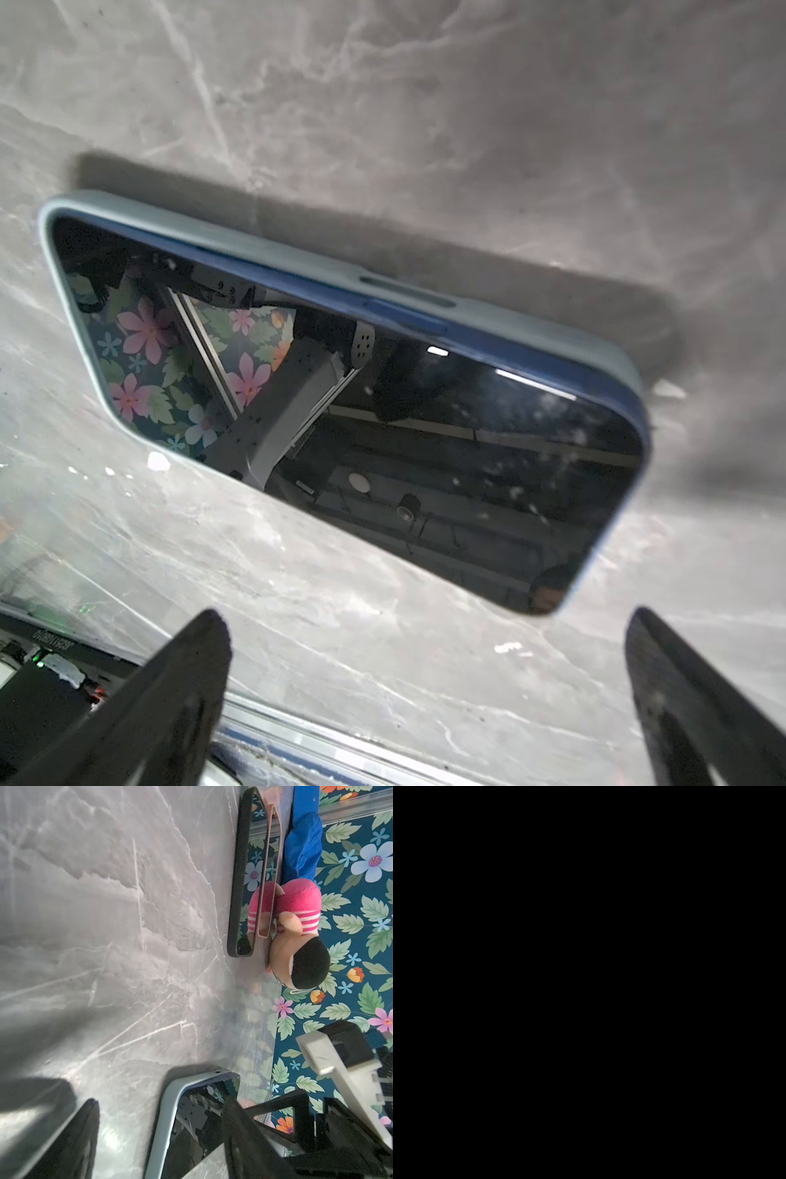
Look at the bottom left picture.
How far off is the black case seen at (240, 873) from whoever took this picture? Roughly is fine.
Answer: The distance between the lens and the black case seen at (240, 873) is 21 centimetres.
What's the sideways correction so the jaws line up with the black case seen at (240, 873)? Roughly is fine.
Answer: The sideways correction needed to align the end effector with the black case seen at (240, 873) is 8 centimetres right.
